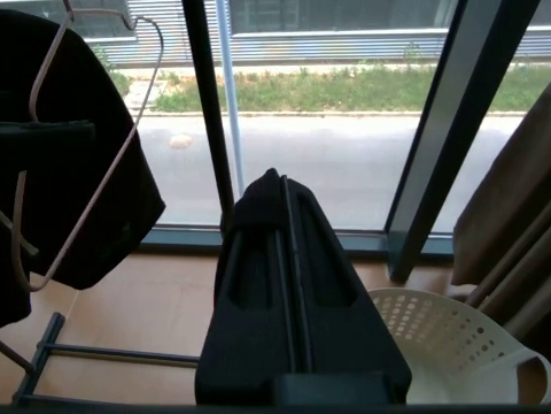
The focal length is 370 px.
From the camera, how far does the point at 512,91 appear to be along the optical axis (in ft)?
3.16

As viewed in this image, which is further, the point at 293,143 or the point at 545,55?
the point at 293,143

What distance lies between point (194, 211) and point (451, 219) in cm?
95.3

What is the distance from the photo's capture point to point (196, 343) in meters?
1.17

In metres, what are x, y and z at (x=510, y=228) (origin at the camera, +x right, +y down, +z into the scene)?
(0.659, 0.060, 1.093)

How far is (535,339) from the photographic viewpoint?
125.7 centimetres

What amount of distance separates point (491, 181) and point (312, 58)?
623mm

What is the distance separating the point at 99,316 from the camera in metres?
1.23

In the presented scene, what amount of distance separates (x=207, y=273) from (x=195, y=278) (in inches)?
1.80

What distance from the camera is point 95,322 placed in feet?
4.00

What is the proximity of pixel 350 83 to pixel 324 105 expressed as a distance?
9.9 cm

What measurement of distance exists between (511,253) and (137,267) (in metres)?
1.22

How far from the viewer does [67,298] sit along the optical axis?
1.27 m

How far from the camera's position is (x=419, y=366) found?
1112 mm

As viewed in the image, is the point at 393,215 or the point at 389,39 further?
the point at 393,215

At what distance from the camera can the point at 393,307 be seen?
1.09 m

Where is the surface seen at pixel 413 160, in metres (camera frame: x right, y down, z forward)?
(0.424, -0.143, 1.184)

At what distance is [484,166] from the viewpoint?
1.15 metres

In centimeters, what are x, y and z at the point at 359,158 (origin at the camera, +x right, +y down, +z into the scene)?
(27.9, -16.2, 127.5)

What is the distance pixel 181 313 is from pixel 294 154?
66.0cm
